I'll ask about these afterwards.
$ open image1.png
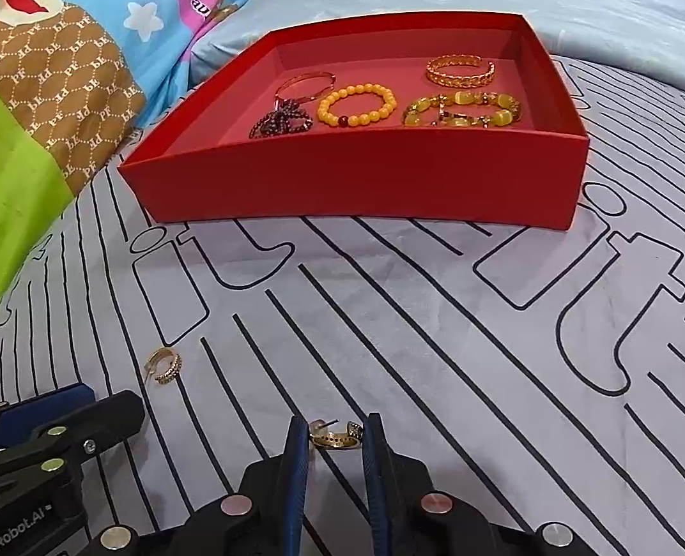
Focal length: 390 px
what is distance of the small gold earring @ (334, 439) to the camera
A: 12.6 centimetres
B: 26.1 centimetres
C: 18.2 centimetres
A

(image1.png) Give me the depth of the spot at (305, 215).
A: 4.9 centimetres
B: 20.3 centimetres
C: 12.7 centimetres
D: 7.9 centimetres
B

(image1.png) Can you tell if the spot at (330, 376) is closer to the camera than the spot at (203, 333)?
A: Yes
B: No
A

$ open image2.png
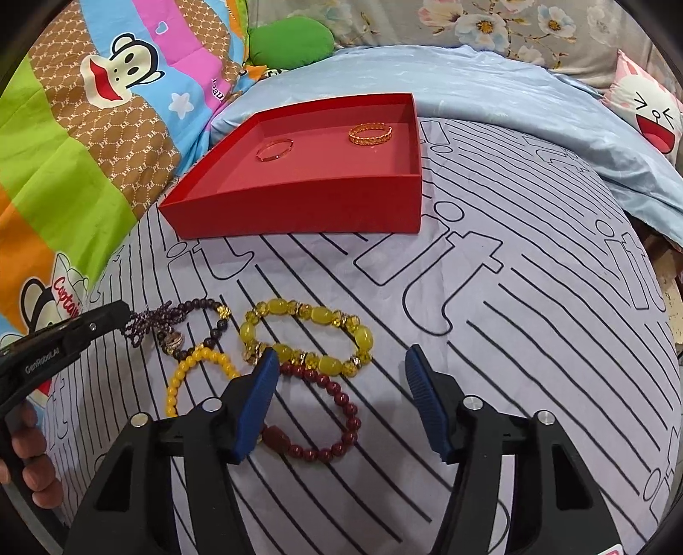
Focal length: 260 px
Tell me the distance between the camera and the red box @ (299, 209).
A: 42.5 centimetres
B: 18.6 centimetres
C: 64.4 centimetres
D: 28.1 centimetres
B

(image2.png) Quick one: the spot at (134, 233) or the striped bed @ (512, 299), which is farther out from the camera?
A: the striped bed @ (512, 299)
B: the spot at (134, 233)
B

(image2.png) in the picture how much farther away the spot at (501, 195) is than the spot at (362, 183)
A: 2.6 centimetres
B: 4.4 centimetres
B

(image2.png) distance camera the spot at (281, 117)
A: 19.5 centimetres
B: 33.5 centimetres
B

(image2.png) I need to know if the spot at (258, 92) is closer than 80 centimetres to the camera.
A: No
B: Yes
B

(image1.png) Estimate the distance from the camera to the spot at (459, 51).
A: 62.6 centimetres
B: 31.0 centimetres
B

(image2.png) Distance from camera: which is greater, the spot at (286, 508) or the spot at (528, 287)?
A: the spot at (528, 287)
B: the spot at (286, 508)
A

